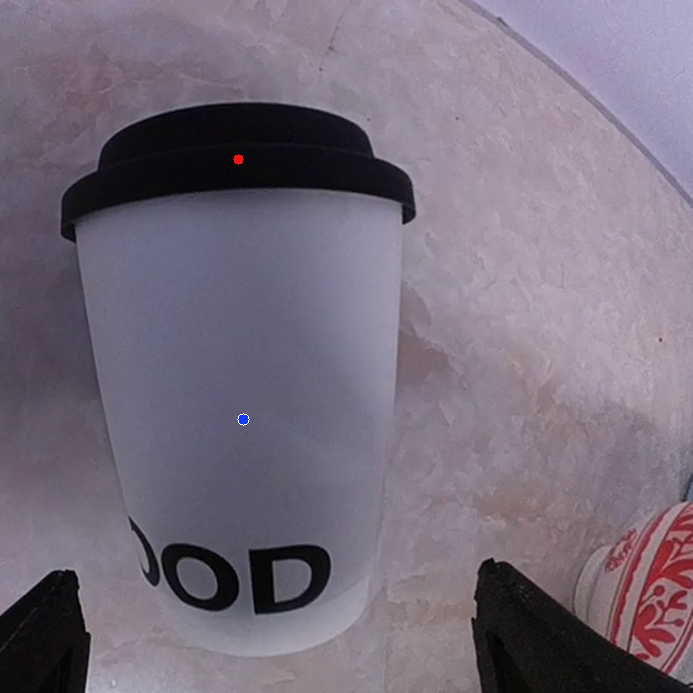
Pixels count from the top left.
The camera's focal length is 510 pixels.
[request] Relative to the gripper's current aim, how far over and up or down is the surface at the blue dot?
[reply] 7 mm to the left and 35 mm up, then it's aligned.
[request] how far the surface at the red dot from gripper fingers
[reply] My estimate: 84 mm.
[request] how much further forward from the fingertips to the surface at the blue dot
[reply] Estimated 15 mm.
